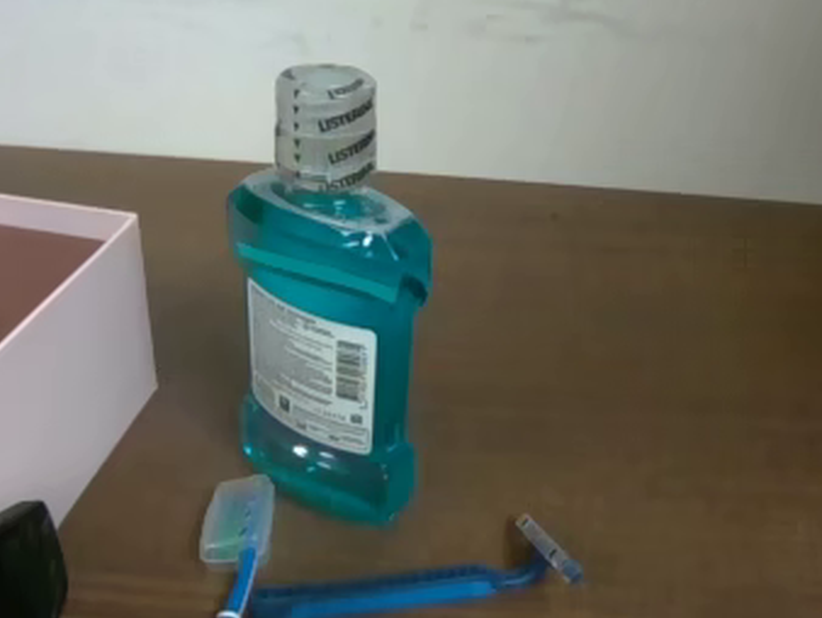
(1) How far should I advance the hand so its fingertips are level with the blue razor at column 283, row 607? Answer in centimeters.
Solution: 12.3 centimeters.
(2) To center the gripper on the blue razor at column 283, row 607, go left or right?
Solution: Left.
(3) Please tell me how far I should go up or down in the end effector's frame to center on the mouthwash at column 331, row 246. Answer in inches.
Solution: Down: 1.3 inches.
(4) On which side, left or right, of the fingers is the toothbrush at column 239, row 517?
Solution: Left.
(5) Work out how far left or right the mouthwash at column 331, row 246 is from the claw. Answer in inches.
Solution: Left: 1.4 inches.
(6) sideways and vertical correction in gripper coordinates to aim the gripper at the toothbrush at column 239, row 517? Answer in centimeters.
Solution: Left: 7.8 centimeters / down: 14.5 centimeters.
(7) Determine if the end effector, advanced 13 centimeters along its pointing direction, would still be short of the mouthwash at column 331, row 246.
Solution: Yep.
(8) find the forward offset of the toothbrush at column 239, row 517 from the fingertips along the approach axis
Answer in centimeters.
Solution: 16.0 centimeters.
